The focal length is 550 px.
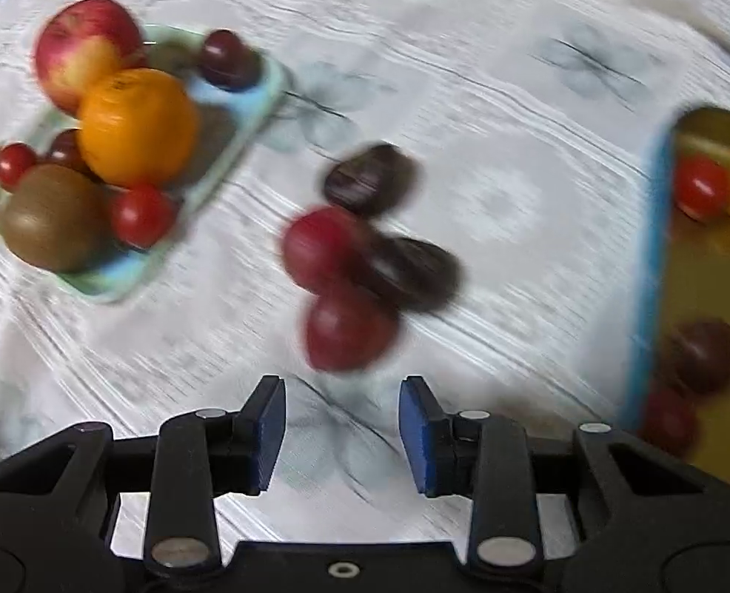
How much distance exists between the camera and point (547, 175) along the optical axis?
0.283 meters

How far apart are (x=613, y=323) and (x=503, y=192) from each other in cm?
9.0

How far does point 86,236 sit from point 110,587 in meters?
0.255

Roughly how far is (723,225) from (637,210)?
58 mm

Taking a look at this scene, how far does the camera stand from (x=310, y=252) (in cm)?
25.1

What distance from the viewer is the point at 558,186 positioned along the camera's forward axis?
28.0 cm

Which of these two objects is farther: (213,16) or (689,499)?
(213,16)

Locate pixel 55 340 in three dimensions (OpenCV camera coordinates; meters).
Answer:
(-0.166, 0.026, 0.266)

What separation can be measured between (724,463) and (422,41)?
11.98 inches

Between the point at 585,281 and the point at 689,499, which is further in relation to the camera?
the point at 585,281

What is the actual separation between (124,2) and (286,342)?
0.310 metres

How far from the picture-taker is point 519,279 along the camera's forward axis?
0.859 feet

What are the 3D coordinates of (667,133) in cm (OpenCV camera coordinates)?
(16.3, -8.4, 25.5)

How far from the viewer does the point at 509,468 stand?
0.085 m

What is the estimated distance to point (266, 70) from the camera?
335 millimetres

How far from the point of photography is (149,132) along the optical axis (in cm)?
26.5

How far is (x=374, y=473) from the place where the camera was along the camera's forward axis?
0.227 m

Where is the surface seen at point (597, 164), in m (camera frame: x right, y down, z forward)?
(0.130, -0.072, 0.283)

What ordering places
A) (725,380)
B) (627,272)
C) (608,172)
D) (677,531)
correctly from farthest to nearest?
1. (608,172)
2. (627,272)
3. (725,380)
4. (677,531)

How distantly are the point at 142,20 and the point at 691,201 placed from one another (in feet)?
1.287

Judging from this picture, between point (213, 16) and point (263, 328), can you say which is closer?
point (263, 328)

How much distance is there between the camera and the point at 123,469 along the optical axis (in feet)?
0.300

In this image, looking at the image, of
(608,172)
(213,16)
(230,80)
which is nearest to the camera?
(608,172)
